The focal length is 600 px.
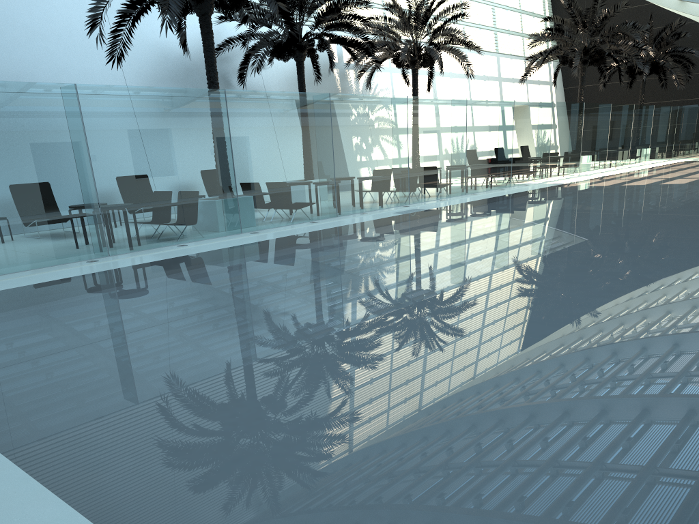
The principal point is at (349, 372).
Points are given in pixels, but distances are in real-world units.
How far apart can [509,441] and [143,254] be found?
27.9 ft

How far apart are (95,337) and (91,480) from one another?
2.88 metres

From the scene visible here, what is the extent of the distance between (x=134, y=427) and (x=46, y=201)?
7.11 m

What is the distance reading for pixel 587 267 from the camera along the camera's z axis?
7298 mm

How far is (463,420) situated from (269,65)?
19.9 metres

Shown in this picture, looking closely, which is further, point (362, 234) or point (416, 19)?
point (416, 19)

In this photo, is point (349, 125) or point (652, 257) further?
point (349, 125)

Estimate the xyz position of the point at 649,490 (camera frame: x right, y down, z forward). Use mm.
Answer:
(1350, 529, 2678)

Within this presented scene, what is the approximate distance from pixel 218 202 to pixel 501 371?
876 cm

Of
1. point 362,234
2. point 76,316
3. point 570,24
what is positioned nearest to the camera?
point 76,316

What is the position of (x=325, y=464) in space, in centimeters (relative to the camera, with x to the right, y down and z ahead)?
(-12, 47, 307)

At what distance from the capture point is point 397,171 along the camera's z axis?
15.3 m

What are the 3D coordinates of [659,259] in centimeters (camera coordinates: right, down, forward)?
(389, -142, 748)

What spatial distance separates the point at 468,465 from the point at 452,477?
14 cm

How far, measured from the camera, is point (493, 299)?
6072mm

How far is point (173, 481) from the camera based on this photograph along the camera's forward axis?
9.81 feet

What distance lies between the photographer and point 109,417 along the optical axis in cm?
379

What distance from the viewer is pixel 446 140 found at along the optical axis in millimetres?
16595

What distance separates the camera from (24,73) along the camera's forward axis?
1451 centimetres

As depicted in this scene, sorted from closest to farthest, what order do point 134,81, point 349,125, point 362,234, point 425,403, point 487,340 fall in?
point 425,403 < point 487,340 < point 362,234 < point 349,125 < point 134,81

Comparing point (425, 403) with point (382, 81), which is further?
point (382, 81)

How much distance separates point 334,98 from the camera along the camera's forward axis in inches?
518

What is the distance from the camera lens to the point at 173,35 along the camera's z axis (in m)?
17.4
